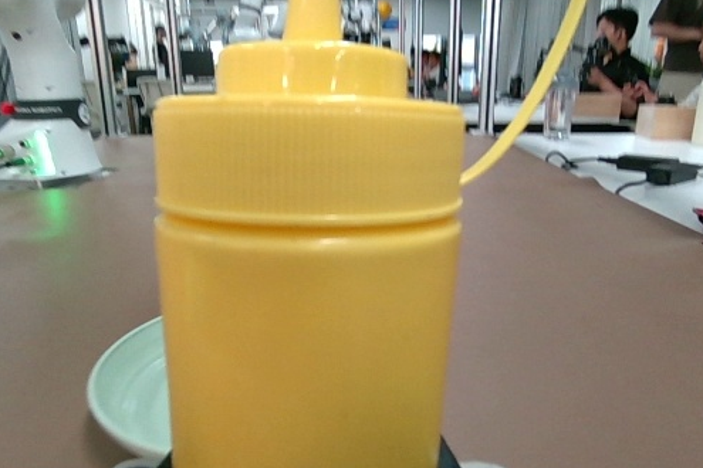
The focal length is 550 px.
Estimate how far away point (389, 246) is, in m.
0.083
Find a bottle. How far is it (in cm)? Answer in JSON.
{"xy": [308, 180], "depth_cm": 7.7}
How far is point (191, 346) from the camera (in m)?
0.088
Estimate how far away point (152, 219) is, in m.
0.759
